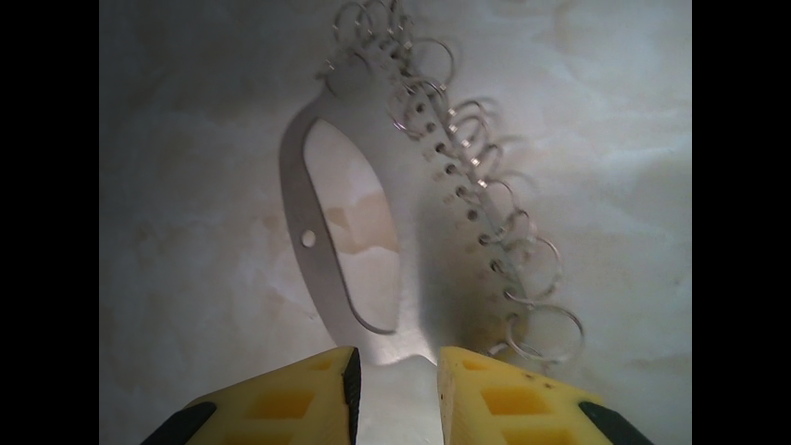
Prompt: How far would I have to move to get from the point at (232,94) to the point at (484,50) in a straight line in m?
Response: 0.138 m

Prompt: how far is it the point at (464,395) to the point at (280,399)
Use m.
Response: 0.036 m

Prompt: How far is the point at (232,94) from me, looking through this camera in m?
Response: 0.202 m

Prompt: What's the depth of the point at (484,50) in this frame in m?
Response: 0.147 m

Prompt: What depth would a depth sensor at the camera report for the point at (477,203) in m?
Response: 0.137 m

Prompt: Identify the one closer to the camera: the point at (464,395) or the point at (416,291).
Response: the point at (464,395)

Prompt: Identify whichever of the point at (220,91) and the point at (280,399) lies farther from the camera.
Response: the point at (220,91)

